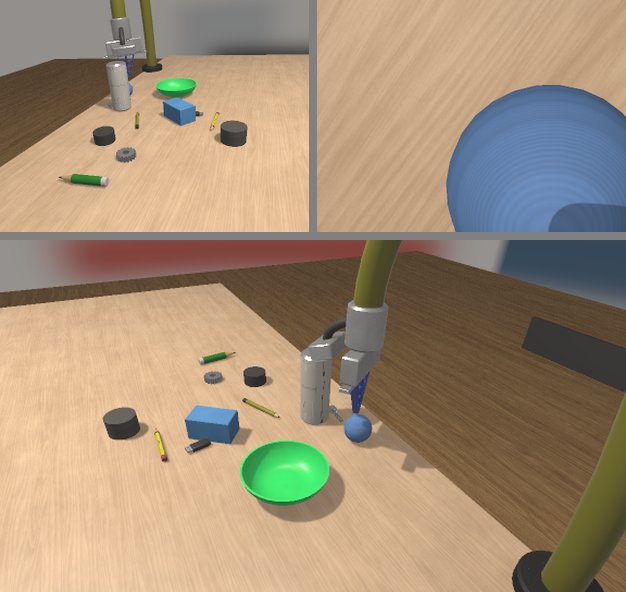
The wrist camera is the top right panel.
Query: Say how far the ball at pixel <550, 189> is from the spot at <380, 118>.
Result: 6.4 cm
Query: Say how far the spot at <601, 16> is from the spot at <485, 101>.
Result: 3.7 cm
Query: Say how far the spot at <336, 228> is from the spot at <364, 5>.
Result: 6.5 cm
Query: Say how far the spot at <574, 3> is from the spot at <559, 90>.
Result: 3.2 cm
